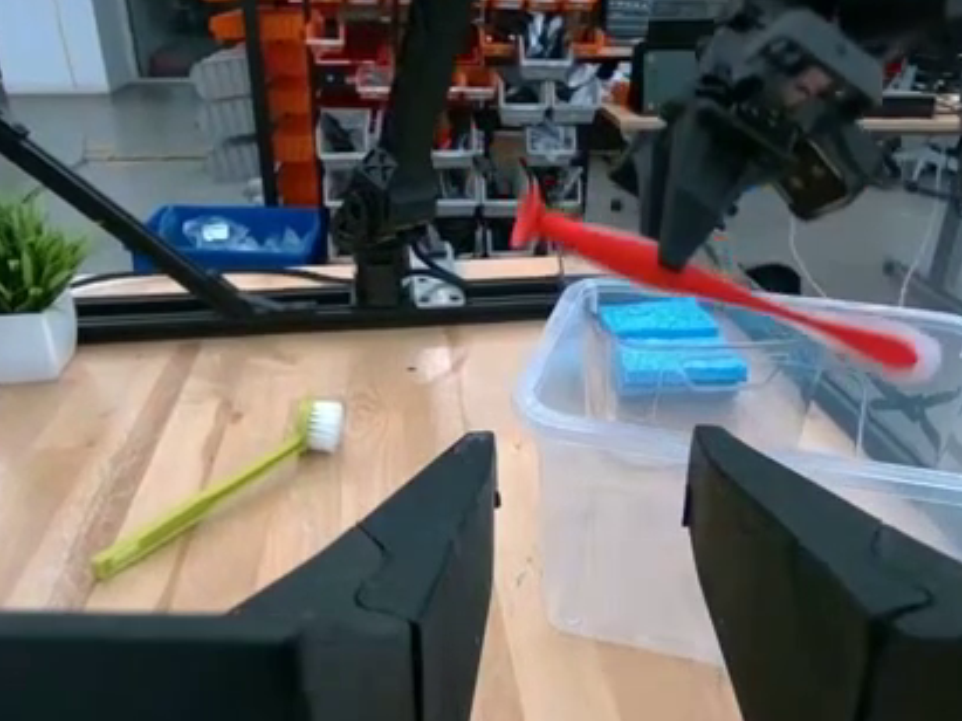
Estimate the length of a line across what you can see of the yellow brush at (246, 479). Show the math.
Actual size ≈ 18.3 cm
Opposite edges: (123, 570), (342, 409)
Apparent size = √((342 - 123)² + (570 - 409)²) = 272 px
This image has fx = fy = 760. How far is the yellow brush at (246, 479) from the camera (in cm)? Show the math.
Distance = focal length × actual size / apparent size = 760 × 18.3 / 272 = 51.1 cm
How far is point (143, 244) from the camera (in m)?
0.690
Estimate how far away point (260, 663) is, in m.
0.035
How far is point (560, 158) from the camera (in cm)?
237.6
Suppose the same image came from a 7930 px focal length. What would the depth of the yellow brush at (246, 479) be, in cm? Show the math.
Distance = focal length × actual size / apparent size = 7930 × 18.3 / 272 = 533.5 cm
